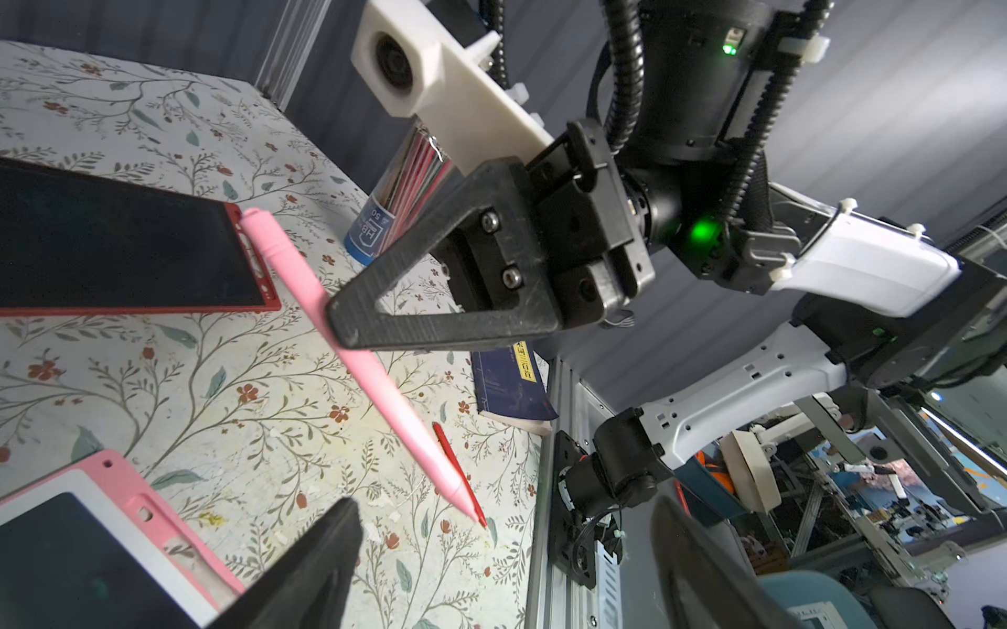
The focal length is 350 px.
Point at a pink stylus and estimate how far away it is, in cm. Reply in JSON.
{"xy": [260, 226], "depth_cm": 10.0}
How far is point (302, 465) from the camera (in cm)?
28.2
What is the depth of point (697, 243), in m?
0.198
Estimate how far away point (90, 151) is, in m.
0.323
